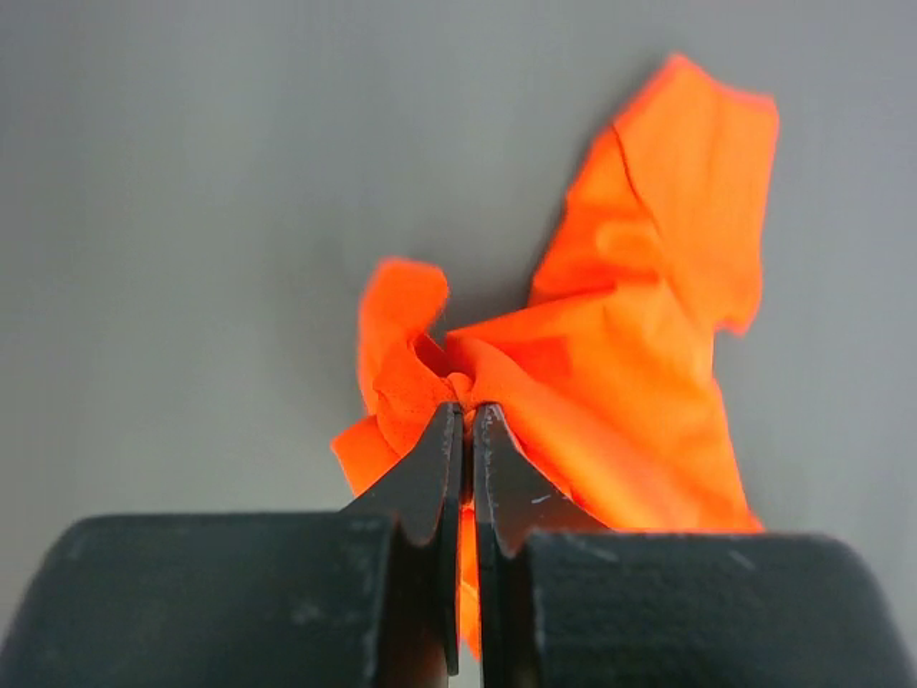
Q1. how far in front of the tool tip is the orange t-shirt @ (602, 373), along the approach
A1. 114 mm

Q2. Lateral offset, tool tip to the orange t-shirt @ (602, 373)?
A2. Right by 76 mm

